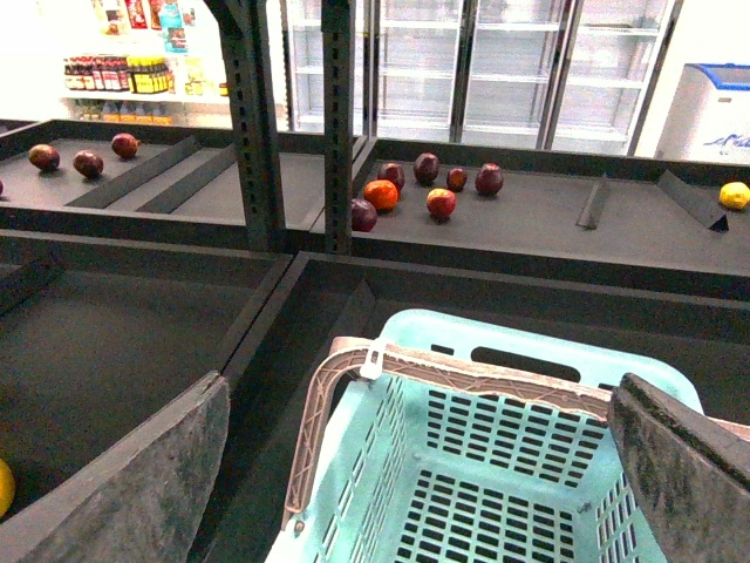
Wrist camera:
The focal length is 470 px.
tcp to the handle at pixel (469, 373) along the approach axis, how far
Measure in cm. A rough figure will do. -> About 12 cm.
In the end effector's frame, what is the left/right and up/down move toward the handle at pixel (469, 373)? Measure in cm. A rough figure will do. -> It's 4 cm right and 10 cm down in the gripper's frame.
